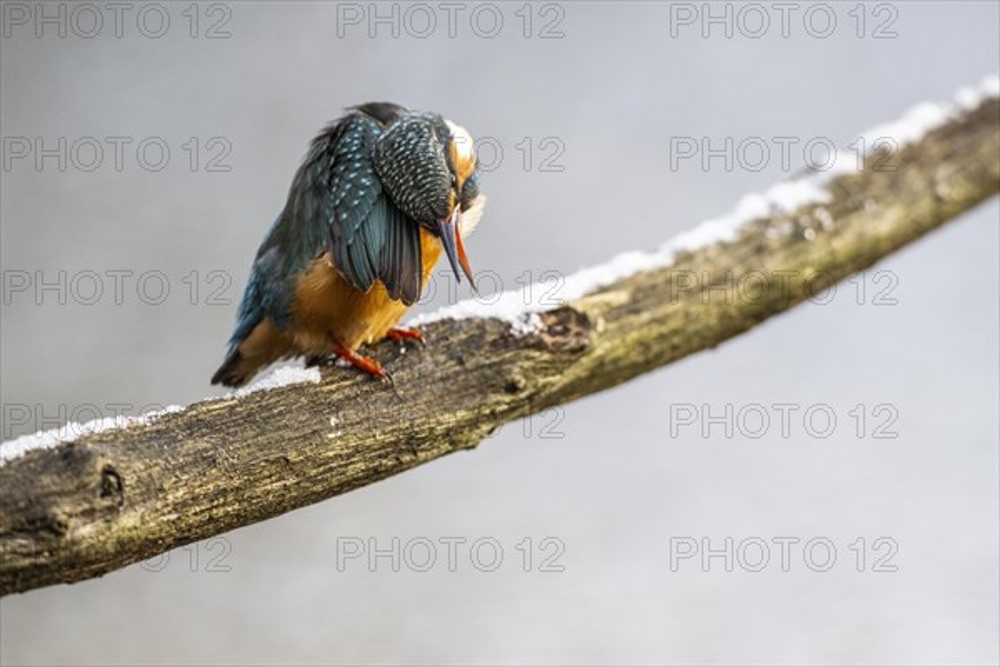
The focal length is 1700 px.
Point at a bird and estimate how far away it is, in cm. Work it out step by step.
Position in the image: (355, 239)
Endpoints: (239, 386), (449, 122)
Size in the image = √((449 − 239)² + (386 − 122)²) = 337 px
Physical size ≈ 11.5 cm
Distance = focal length × physical size / size in the image = 1700 × 11.5 / 337 = 58.0 cm
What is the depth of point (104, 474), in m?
0.439
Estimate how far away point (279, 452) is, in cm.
47.2
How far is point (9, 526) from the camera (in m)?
0.427
